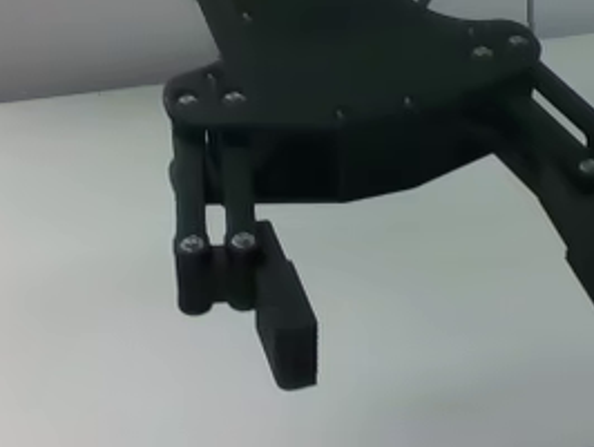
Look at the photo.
Based on this photo, what's the distance between the spot at (128,108) and the spot at (286,226)? Answer in cm. Tell me briefly.

About 19.1cm apart.

Based on this photo, what's the distance between the spot at (416,421) and the spot at (255,27)? Answer in cm. Tell me briefly.

About 23.9cm apart.

Based on this photo, what's the distance between the spot at (530,318) and the spot at (168,240)? Answer in cm. Tell me briefly.

About 19.4cm apart.

Depth estimate for the spot at (168,240), please. Answer in cm. Answer in a sentence.

That's 69.2cm.

How much depth separates the spot at (416,421) from the spot at (128,108)? Answer in cm. Answer in a sentence.

That's about 29.4cm.

What's the depth of the spot at (286,226) in this frame? Answer in cm. Tell me briefly.

Estimated at 69.4cm.

What is the depth value of the spot at (530,318)? Answer in cm. Answer in a sentence.

The spot at (530,318) sits about 60.4cm away.

